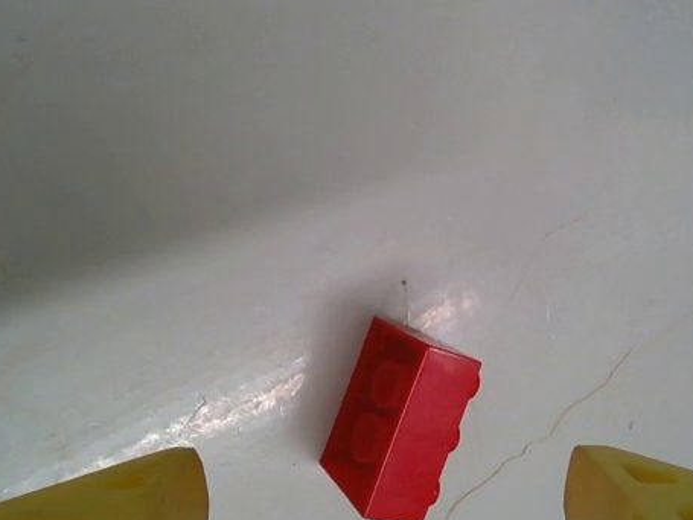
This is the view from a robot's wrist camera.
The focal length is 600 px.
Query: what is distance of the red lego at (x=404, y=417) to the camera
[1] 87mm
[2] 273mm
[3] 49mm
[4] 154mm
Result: 4
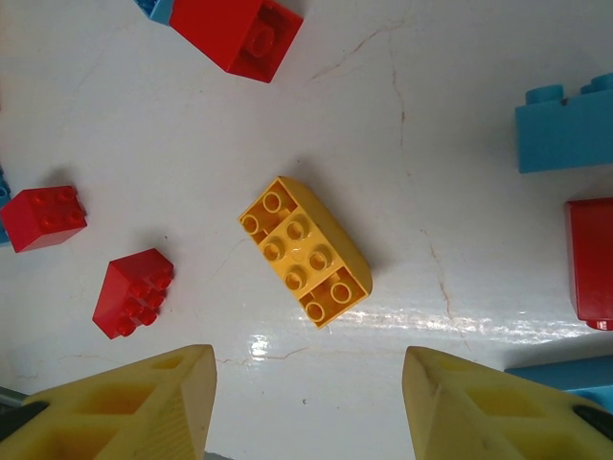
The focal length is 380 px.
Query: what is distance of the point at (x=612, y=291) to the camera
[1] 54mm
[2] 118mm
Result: 2
